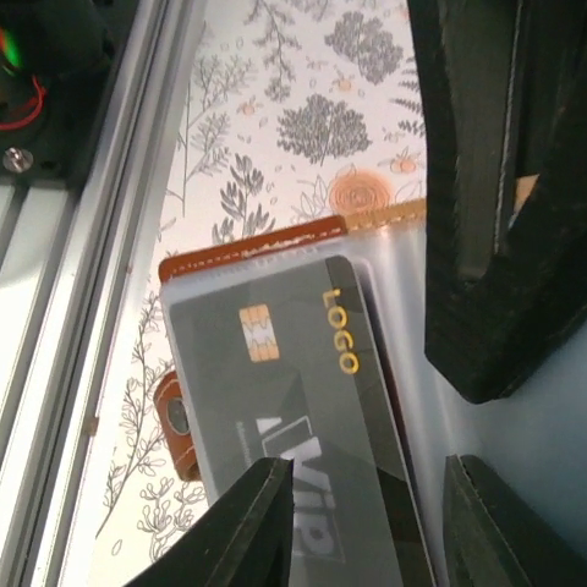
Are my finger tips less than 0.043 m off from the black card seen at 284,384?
yes
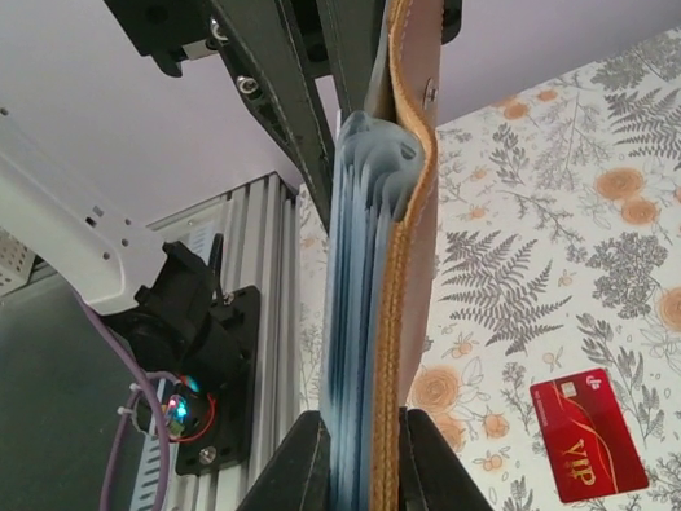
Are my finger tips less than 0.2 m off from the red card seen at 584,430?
no
